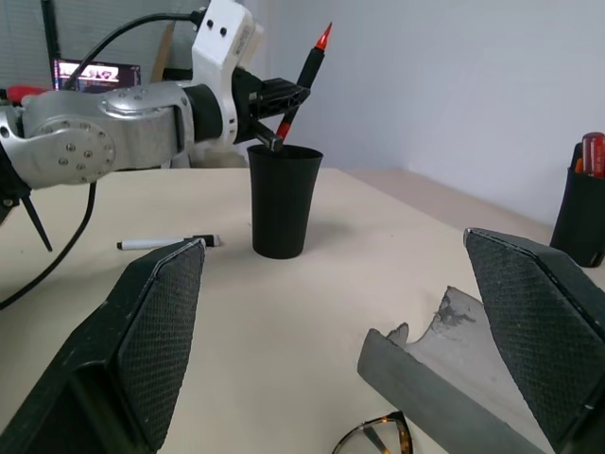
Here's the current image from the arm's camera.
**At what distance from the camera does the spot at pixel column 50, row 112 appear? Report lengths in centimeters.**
25 centimeters or so.

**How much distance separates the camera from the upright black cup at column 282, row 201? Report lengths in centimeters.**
The upright black cup at column 282, row 201 sits about 39 centimeters away.

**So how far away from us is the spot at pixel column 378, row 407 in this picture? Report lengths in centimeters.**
Around 24 centimeters.

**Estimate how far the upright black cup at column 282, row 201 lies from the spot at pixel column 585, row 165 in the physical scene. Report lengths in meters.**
Somewhere around 0.40 meters.

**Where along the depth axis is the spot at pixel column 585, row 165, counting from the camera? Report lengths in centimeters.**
Maybe 47 centimeters.

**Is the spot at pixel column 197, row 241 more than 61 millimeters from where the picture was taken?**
yes

